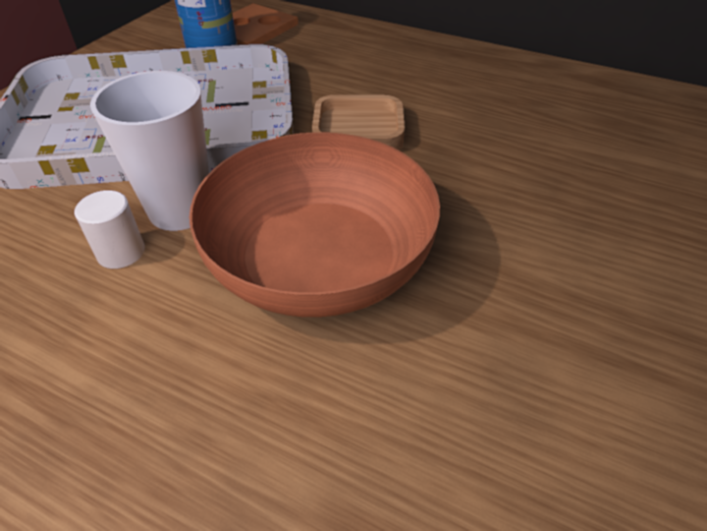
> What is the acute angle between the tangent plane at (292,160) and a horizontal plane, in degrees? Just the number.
70
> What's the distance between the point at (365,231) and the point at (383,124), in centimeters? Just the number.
14
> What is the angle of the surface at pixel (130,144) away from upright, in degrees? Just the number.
6
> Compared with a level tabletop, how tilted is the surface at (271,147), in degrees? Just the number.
87
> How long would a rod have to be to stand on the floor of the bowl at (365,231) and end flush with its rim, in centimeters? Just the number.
5
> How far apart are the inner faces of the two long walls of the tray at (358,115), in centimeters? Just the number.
6
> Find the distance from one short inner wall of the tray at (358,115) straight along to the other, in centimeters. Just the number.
7
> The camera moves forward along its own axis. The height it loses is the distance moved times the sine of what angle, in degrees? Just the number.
46
